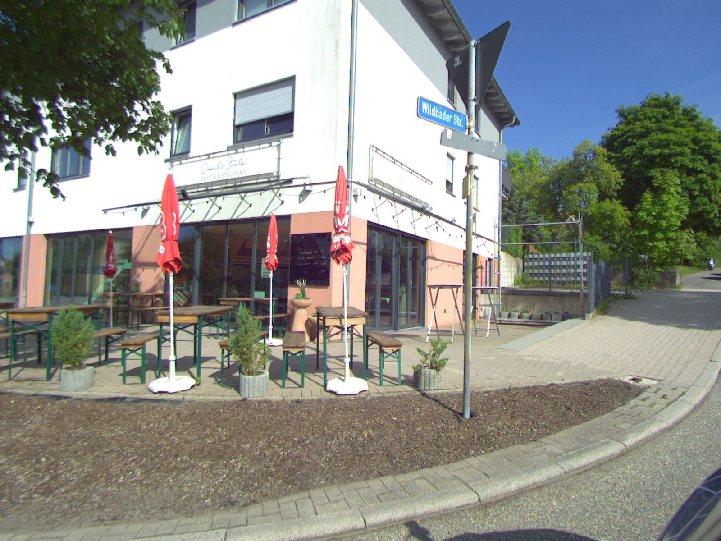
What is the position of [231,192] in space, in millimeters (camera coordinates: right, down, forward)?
(-2562, -1482, 8814)

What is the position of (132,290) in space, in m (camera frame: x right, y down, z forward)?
(-5.79, 0.48, 11.26)

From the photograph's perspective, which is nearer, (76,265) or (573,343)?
(573,343)

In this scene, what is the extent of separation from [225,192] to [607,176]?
75.9 ft

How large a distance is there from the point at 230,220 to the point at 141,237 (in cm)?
323

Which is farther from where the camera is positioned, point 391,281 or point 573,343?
point 391,281

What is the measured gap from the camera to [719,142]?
25250mm

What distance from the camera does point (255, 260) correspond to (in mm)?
9858

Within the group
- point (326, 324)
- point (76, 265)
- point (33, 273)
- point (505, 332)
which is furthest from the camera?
point (33, 273)

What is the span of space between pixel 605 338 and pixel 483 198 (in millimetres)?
10414

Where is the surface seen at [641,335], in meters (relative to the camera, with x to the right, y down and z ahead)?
(5.26, 1.17, 8.49)

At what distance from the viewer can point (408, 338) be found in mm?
9297

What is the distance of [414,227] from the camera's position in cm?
1193

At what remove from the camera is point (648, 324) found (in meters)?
9.86

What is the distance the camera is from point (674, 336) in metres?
8.17

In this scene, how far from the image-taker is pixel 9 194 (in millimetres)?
15887

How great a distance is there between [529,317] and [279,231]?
978 centimetres

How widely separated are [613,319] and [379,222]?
5.94 m

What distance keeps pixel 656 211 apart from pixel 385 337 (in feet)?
57.6

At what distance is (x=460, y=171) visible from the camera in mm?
15348

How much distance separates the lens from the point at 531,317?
48.3ft

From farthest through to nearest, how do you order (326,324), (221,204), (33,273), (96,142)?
(33,273)
(221,204)
(96,142)
(326,324)

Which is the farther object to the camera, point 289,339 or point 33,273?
point 33,273
